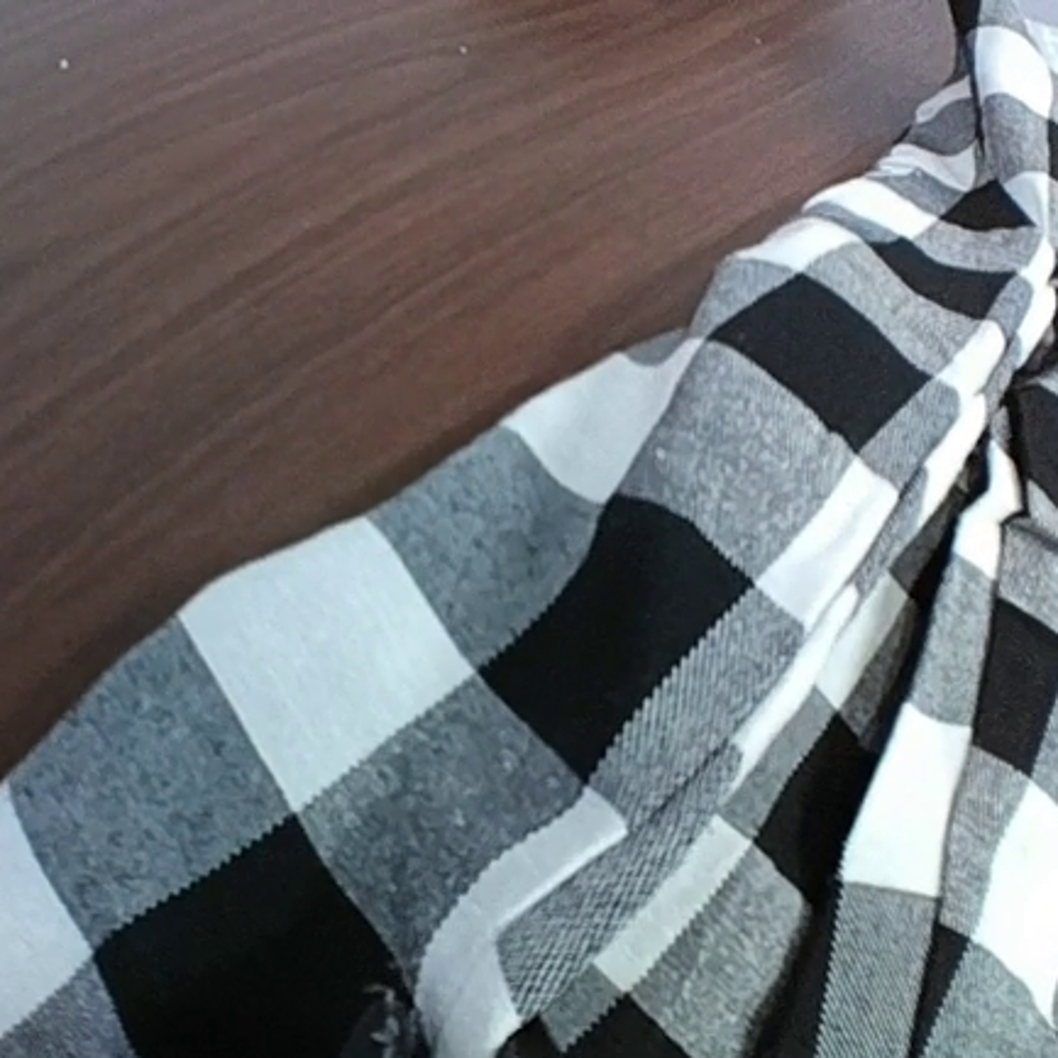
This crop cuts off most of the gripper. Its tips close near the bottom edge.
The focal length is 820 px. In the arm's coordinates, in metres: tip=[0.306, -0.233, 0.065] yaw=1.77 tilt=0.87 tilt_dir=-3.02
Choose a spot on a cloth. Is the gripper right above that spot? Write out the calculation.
Cloth: at (719, 758)
Where the gripper would land: (452, 1038)
Gap right in the picture ≈ 0.046 m
Gap up in the picture ≈ 0.042 m
Picture right, in the arm's axes = (cos(yaw), sin(yaw)) = (cos(1.77), sin(1.77)) = (-0.198, 0.980)
Picture up, in the arm's axes = (-sin(yaw), cos(yaw)) = (-0.980, -0.198)
Move = gap right · picture right + gap up · picture up = 0.046 · (-0.198, 0.980) + 0.042 · (-0.980, -0.198) = (-0.050, 0.037) m
Target = tip + move = (0.306, -0.233) + (-0.050, 0.037) = (0.256, -0.196) m
Length of the move = √((-0.050)² + 0.037²) = 0.062 m
Lined up (within 0.02 m)? 0.062 ≥ 0.02, so no
